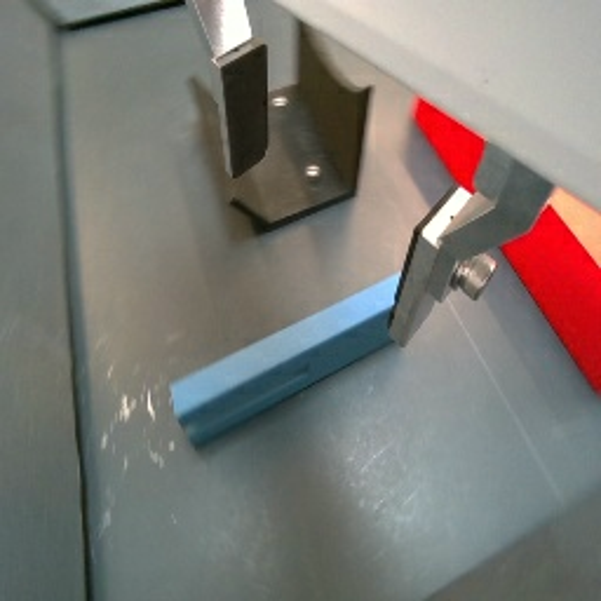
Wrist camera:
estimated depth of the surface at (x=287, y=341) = 0.20 m
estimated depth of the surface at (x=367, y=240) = 0.29 m
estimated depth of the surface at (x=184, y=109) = 0.35 m
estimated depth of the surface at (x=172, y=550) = 0.20 m
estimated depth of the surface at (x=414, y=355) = 0.24 m
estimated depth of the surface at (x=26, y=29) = 0.37 m
